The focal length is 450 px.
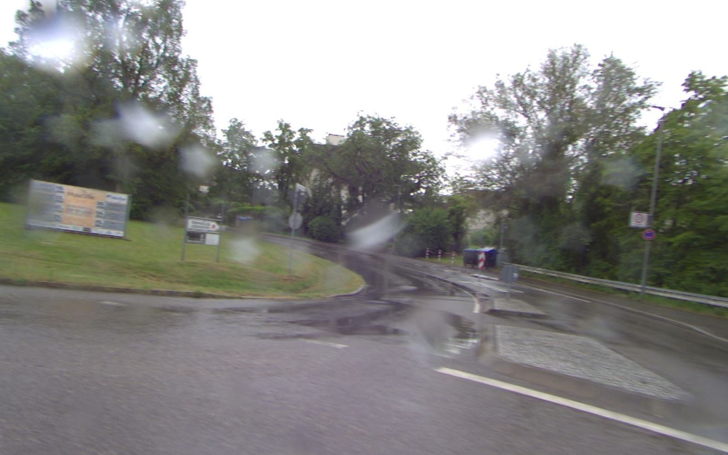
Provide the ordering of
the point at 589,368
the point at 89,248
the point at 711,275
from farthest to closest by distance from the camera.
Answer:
the point at 711,275 > the point at 89,248 > the point at 589,368

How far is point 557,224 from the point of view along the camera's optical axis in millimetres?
27962

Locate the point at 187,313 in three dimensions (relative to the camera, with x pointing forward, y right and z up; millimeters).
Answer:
(7803, -3106, -1453)

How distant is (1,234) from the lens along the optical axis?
52.7 feet

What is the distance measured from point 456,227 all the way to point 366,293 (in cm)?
2782

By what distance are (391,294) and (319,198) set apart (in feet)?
115

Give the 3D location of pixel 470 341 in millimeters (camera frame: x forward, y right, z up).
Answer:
(8077, 1917, -1984)

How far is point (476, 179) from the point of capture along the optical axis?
2907cm

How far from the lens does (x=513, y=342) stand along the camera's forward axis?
7553 millimetres

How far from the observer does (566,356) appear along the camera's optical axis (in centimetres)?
670

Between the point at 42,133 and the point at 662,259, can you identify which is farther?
the point at 42,133

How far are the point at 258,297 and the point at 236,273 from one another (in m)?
3.59

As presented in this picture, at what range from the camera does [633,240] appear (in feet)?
72.9

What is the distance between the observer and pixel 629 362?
6.99 m

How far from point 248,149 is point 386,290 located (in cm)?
5435

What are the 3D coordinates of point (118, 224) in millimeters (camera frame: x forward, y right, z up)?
(18835, -10349, 131)

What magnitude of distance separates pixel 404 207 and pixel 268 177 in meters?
21.9

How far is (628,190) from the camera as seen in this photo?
85.7 ft

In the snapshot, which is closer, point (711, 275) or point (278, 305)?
point (278, 305)

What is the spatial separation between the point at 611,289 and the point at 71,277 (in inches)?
884

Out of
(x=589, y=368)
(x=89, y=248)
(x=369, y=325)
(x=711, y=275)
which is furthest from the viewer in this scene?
(x=711, y=275)

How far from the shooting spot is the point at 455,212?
42709mm

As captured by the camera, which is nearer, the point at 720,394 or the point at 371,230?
the point at 720,394
